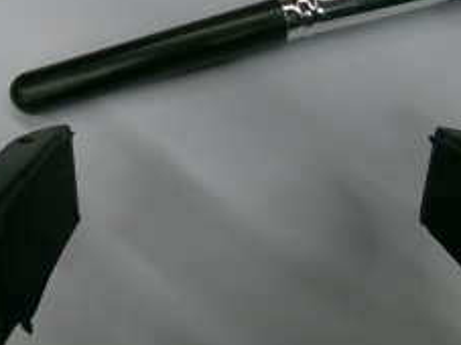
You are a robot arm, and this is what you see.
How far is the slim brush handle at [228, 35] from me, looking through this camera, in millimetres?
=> 114
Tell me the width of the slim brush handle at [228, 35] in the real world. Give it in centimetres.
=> 1.1
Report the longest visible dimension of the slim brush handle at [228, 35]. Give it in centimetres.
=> 7.3
